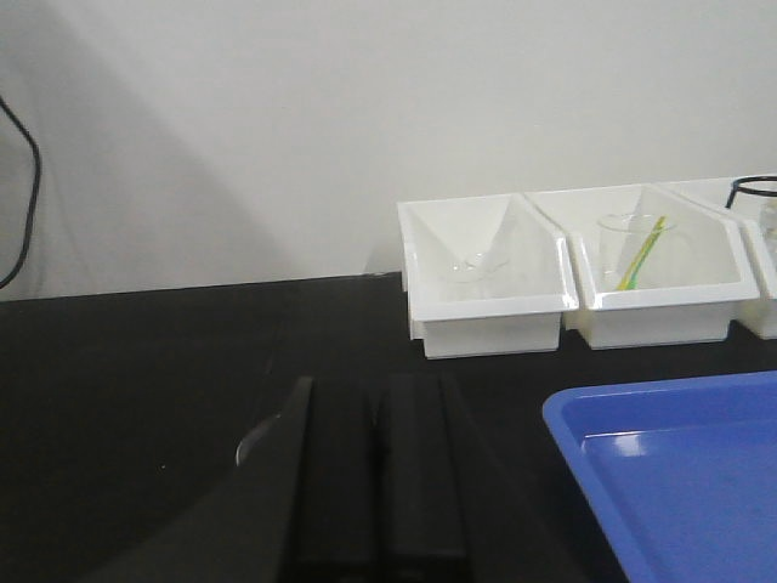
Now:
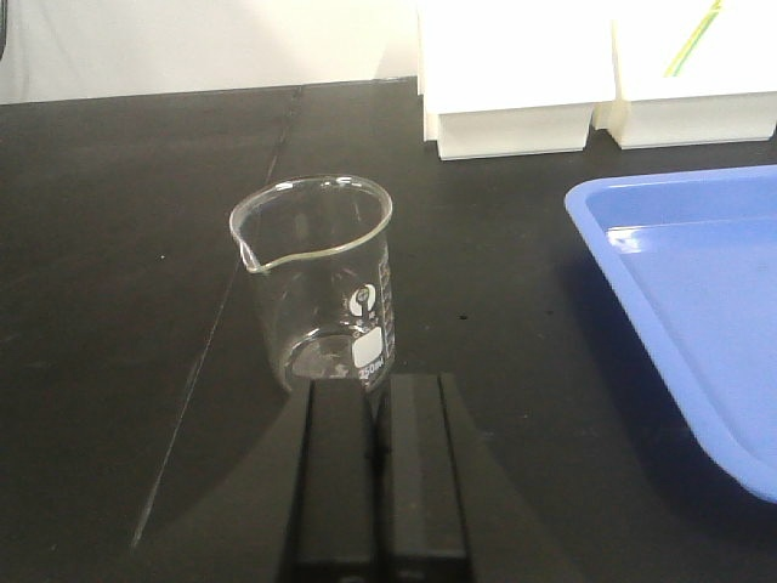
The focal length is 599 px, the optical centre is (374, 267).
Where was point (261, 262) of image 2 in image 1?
hidden
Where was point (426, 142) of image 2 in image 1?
[413, 341]
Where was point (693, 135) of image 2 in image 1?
[654, 337]
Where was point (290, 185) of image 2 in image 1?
hidden
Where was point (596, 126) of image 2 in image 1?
[567, 327]
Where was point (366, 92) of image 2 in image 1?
[356, 288]
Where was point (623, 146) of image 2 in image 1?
[592, 347]
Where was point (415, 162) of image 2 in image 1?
[404, 358]
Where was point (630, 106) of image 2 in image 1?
[594, 314]
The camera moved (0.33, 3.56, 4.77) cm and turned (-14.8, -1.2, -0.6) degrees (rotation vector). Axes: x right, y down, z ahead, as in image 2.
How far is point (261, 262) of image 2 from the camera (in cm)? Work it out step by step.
In image 1: hidden, so can't triangulate
Estimated depth ≈ 28.5 cm
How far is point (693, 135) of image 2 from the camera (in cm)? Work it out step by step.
In image 1: (654, 337)
Lens distortion: small
With the camera's turn undone = (654, 337) rotated by (14.8, 1.2, 0.6) degrees = (670, 184)
Parallax in y = 184 - 135 = 49 px
Pixels from centre = 184 - 267 = -83 px
Depth = (focal length · move down - pixels from centre · move ahead) / parallax = (599 · 3.56 - (-83) · 4.77) / 49 = (2132.44 - (-395.91)) / 49 = 2528.35 / 49 = 51.6 cm
